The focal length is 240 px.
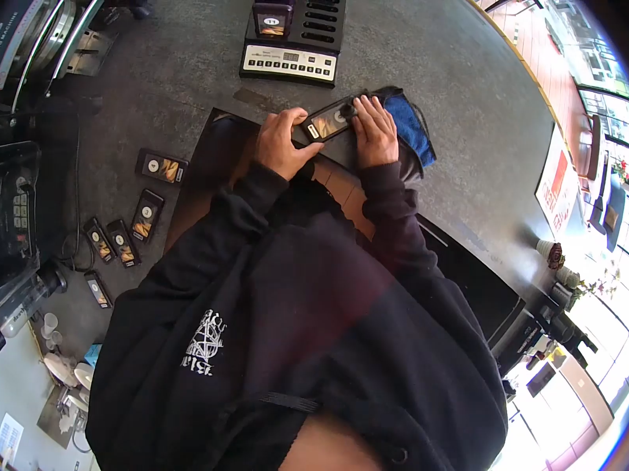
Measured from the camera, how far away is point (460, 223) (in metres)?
0.467

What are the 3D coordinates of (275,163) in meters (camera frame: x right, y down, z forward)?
(-0.052, -0.098, 0.315)

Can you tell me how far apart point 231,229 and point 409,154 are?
12.08 inches

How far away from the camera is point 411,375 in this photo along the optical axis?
0.161 metres

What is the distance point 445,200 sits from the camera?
0.441 metres

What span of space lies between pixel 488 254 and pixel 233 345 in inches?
24.94

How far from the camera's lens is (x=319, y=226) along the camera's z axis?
314 millimetres

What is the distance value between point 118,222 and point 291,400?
43.7 cm

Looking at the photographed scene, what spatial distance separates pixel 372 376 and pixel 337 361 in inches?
1.21

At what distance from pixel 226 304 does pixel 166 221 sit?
0.238m

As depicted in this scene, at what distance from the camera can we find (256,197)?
330mm

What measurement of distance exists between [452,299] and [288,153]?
292 mm

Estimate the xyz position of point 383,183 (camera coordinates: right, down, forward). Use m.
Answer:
(0.101, -0.076, 0.336)

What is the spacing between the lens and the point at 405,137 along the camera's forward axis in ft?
1.207

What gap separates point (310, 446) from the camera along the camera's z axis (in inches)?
4.56

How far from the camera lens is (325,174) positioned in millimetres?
1198

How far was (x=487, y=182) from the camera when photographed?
43.8cm

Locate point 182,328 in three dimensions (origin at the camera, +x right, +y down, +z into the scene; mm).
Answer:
(-127, 90, 196)
